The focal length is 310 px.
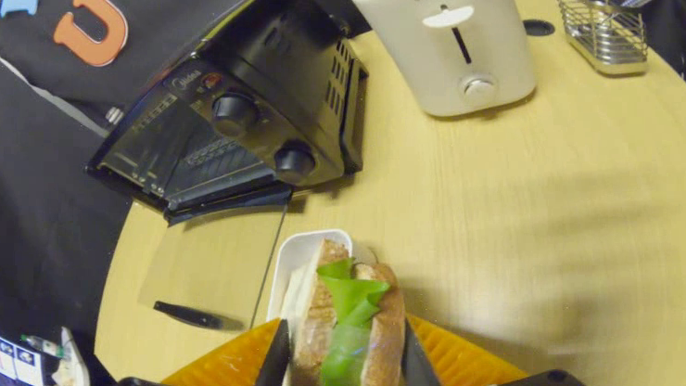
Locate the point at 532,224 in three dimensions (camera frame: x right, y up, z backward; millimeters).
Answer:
(140, -24, -187)

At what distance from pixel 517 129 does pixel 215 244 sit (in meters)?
0.389

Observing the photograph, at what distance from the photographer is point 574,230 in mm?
164

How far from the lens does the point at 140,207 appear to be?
2.219 ft

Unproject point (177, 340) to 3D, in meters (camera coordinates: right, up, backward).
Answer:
(-0.228, -0.230, -0.321)

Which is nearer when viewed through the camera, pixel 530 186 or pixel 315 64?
pixel 530 186

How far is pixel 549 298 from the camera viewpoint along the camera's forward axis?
152mm

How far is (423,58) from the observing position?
21.9 centimetres

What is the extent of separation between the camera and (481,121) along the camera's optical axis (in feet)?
0.861

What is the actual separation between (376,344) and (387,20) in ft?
0.774

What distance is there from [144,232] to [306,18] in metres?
0.602

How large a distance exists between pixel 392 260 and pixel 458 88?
6.97 inches

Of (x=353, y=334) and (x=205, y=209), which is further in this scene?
(x=205, y=209)

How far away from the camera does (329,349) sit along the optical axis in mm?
107

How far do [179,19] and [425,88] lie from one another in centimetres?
62.4

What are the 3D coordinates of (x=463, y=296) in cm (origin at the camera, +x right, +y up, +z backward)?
(8.6, -8.2, -18.8)

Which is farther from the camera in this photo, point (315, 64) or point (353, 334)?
point (315, 64)

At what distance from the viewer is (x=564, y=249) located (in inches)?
6.42

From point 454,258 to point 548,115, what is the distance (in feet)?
0.577

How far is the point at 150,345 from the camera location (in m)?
0.351

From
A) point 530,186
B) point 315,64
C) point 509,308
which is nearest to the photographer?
point 509,308

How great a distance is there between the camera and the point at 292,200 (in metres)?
0.338

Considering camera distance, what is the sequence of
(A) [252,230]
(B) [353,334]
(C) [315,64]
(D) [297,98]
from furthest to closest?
(A) [252,230]
(C) [315,64]
(D) [297,98]
(B) [353,334]
